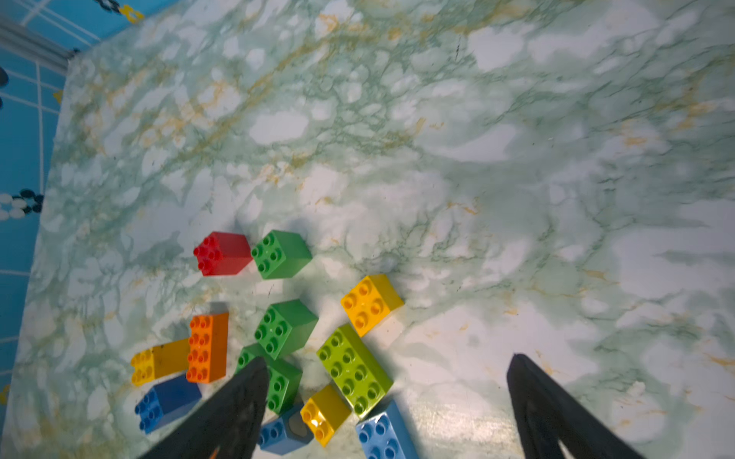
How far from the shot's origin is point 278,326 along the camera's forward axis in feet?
0.72

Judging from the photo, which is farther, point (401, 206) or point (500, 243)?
point (401, 206)

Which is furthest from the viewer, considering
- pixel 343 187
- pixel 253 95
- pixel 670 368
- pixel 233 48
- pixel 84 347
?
pixel 84 347

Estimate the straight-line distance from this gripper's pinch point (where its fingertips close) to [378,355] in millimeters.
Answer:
144

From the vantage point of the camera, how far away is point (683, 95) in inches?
6.99

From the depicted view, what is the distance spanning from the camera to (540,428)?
80mm

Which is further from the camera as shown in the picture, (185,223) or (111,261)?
(111,261)

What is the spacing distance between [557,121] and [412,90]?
12.6 cm

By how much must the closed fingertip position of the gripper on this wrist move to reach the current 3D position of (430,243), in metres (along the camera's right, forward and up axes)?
(0.042, 0.128, 0.036)

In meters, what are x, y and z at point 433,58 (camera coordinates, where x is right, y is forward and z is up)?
(0.049, 0.244, 0.147)

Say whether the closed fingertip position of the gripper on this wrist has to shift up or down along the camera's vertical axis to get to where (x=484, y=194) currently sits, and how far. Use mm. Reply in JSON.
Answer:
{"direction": "up", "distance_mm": 74}

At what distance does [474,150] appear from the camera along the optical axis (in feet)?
0.72

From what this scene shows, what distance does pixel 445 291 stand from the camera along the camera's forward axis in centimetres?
21.5

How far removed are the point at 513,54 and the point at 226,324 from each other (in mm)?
380

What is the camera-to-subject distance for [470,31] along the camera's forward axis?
0.23 metres

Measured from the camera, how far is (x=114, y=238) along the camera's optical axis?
1.251 feet

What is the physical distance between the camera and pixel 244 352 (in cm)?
25.4

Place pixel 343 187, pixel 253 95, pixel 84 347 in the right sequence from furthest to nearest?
pixel 84 347 → pixel 253 95 → pixel 343 187

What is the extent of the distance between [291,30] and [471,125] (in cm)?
25.0

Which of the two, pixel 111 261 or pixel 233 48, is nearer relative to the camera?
pixel 233 48

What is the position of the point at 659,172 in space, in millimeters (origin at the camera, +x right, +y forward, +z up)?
(192, 177, 33)

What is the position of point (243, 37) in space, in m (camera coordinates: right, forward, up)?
(-0.185, 0.340, 0.232)

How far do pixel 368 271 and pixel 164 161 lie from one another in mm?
347

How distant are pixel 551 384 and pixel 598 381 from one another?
0.14 meters

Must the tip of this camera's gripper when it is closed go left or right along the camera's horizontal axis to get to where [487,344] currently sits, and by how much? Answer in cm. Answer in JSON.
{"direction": "right", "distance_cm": 8.1}

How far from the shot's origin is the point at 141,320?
338mm

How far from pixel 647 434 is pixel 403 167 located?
0.24m
